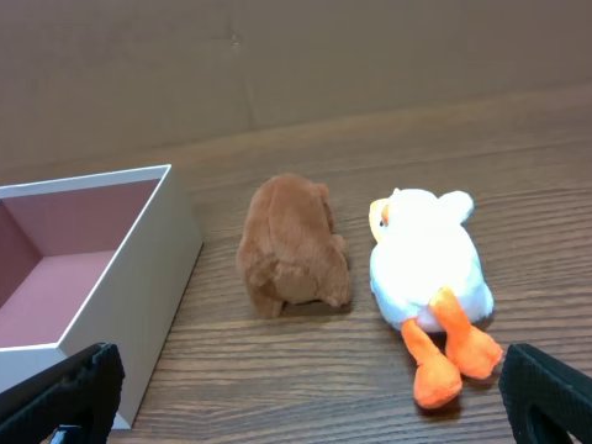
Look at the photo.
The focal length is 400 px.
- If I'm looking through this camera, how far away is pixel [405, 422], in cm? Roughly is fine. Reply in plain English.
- In this image, the depth of pixel [405, 422] is roughly 23 cm.
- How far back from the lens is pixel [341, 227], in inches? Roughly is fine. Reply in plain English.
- The distance between the lens and pixel [341, 227] is 15 in.
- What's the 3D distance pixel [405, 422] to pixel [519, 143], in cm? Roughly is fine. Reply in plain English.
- The estimated distance from pixel [519, 143] to pixel [405, 422] is 36 cm.
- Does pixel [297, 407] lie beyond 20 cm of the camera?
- yep
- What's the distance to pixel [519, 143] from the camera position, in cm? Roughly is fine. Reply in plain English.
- The range from the camera to pixel [519, 143] is 45 cm.
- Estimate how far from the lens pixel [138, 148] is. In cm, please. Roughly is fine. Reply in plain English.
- Seen from the camera, pixel [138, 148] lies at a depth of 65 cm.
